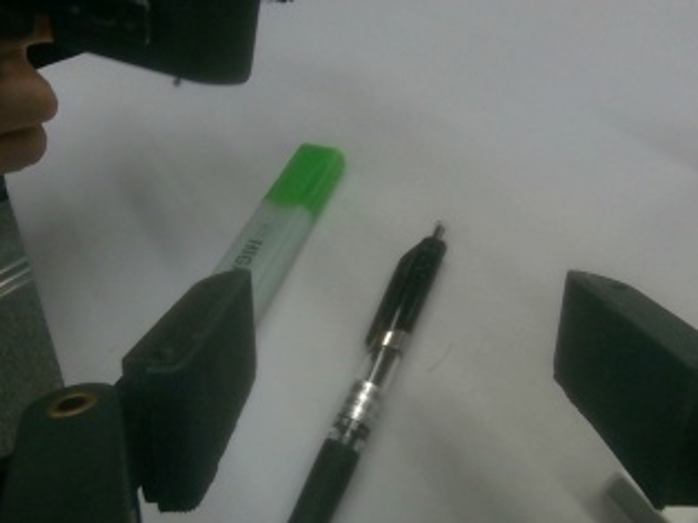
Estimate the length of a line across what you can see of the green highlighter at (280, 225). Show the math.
Actual span ≈ 2.2 cm
Edge pixels: (257, 212), (303, 239)
Span in the image = √((303 - 257)² + (239 - 212)²) = 53 px
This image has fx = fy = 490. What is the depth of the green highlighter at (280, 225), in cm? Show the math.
Depth = focal length × actual span / span in the image = 490 × 2.2 / 53 = 20.3 cm
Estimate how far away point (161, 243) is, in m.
0.22
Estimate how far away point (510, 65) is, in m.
0.27
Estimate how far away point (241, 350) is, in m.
0.09
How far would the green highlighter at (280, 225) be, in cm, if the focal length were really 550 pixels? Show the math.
Depth = focal length × actual span / span in the image = 550 × 2.2 / 53 = 22.8 cm
